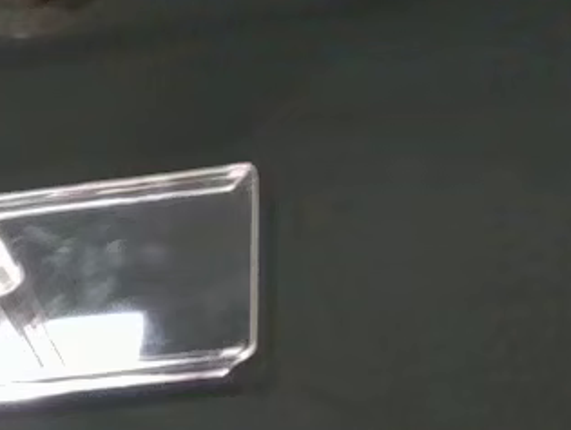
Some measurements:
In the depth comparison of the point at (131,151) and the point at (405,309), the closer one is the point at (405,309).
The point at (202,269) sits 430mm from the camera.
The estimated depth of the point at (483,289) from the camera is 402mm.
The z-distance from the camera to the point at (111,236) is 450mm.
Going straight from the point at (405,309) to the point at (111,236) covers 126mm.
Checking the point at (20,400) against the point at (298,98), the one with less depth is the point at (20,400).
